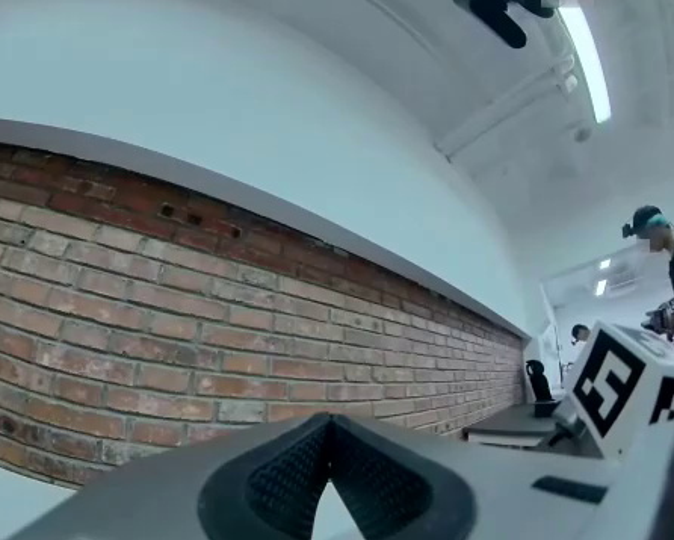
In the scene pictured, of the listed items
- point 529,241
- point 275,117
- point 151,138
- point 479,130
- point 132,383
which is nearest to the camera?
point 132,383

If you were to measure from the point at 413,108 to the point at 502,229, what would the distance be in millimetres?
1873

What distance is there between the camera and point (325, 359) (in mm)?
646

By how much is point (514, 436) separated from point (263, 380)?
4.170 feet

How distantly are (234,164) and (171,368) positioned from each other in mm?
519

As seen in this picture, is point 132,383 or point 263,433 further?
point 132,383

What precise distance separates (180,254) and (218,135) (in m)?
0.34

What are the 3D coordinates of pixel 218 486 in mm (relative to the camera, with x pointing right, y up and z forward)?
(-31, -55, 39)

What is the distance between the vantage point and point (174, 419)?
35.9 centimetres

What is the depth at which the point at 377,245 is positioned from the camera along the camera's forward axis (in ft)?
2.56

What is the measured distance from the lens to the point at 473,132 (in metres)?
1.81

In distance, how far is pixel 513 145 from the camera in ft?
6.80

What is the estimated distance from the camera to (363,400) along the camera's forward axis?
0.67 m

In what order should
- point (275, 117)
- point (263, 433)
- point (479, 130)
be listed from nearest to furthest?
1. point (263, 433)
2. point (275, 117)
3. point (479, 130)

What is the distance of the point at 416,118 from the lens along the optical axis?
190.9 cm

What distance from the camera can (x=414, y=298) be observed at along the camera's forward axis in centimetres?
104.6

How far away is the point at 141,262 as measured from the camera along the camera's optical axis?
1.449 ft

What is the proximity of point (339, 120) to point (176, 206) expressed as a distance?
0.81 m

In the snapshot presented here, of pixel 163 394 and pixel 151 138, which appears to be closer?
pixel 163 394

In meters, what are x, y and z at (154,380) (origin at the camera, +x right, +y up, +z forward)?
(-0.391, -0.226, 0.369)

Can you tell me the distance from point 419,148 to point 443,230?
0.72 meters

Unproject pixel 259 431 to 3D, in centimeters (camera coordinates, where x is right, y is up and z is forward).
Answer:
(-3.1, -6.4, 7.5)
